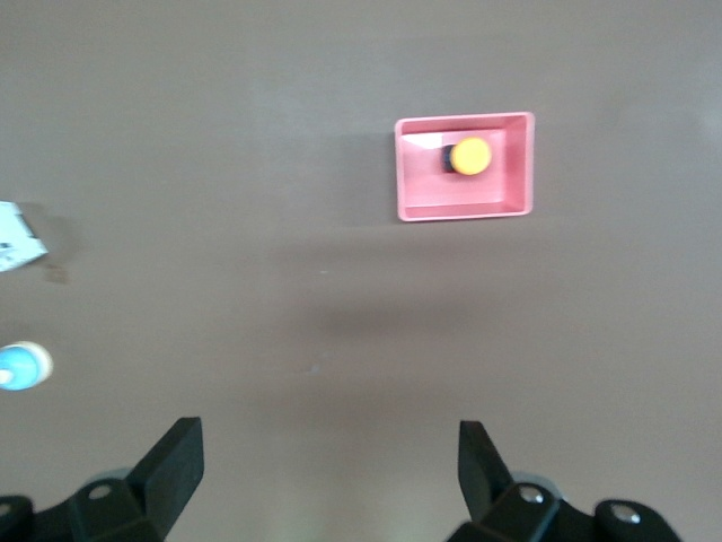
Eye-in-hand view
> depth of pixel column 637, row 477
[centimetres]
62.5 centimetres or so.
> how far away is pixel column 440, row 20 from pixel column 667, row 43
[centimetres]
Straight line: 26.8 centimetres.
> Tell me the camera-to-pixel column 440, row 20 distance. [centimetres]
Maybe 50.5 centimetres.
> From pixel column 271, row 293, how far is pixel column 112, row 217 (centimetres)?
About 22.3 centimetres.
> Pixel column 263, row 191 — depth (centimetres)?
Somewhere near 54.5 centimetres.
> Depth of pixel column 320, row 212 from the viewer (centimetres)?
Around 55.1 centimetres.
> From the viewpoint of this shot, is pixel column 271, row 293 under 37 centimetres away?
No
